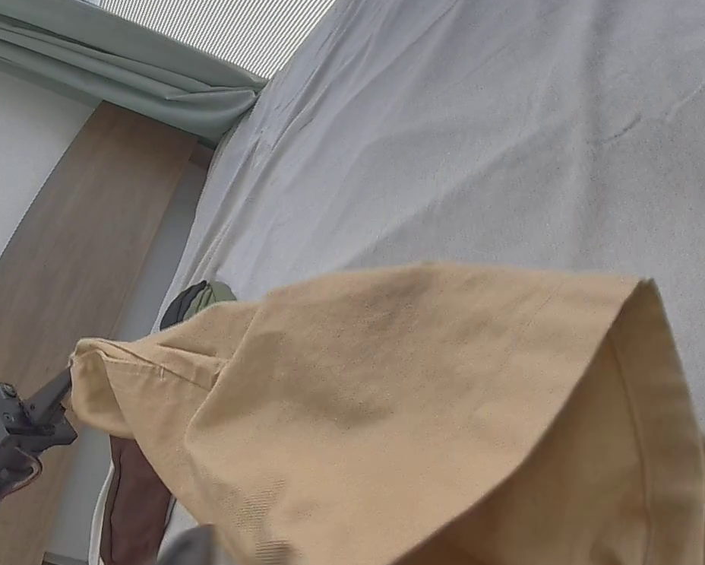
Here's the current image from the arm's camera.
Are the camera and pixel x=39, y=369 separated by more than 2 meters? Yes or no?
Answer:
no
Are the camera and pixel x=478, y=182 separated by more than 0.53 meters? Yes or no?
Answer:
no
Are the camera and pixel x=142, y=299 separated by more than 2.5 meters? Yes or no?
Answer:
no
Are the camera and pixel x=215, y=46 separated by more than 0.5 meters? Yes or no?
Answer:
yes
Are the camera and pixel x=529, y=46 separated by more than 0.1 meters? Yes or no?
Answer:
yes
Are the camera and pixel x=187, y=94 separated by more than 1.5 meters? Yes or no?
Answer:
no
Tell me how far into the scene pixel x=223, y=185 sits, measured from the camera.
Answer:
0.996 meters
